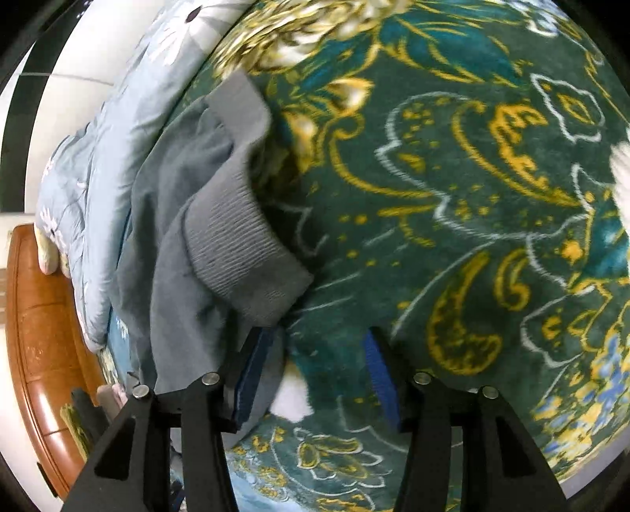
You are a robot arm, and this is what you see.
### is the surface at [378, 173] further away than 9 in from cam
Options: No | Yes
No

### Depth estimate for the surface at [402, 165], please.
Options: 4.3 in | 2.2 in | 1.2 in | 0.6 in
4.3 in

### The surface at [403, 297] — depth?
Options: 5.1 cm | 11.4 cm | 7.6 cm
11.4 cm

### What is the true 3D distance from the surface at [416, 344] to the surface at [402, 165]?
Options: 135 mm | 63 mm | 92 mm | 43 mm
92 mm

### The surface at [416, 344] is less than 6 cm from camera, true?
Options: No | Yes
No

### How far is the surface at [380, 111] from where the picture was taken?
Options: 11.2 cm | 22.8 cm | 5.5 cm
11.2 cm

